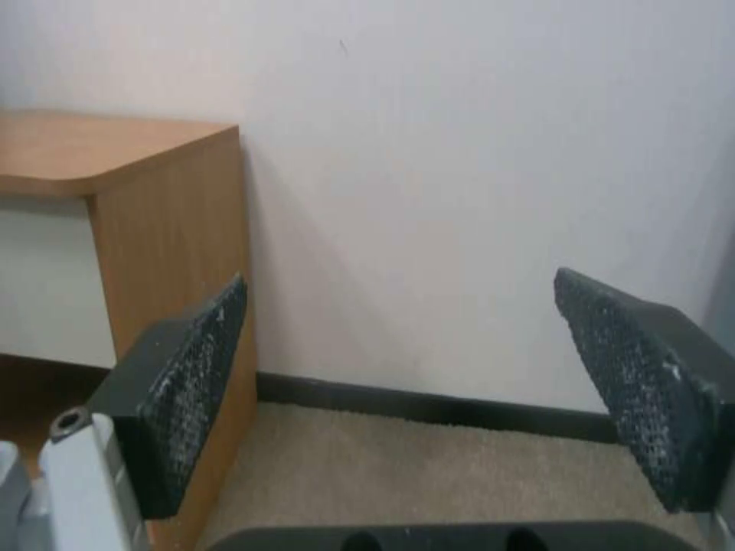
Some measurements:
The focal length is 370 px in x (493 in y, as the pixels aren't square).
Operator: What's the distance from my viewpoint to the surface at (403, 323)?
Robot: 75cm.
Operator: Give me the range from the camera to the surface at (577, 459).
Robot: 75cm.
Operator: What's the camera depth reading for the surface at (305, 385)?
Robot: 80cm.
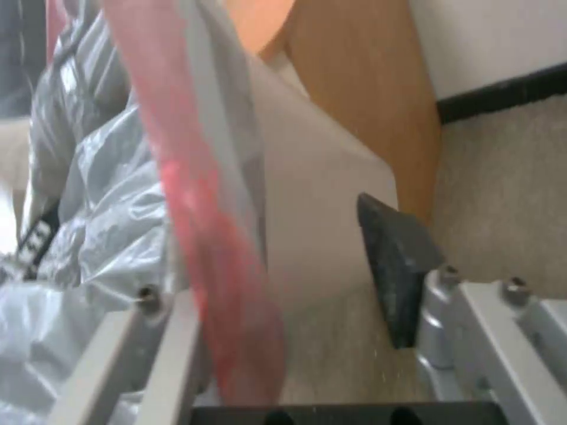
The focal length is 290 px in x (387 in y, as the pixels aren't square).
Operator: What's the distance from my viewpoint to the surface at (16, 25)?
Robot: 41cm.
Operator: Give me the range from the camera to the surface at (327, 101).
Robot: 36cm.
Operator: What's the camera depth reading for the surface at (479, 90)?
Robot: 62cm.
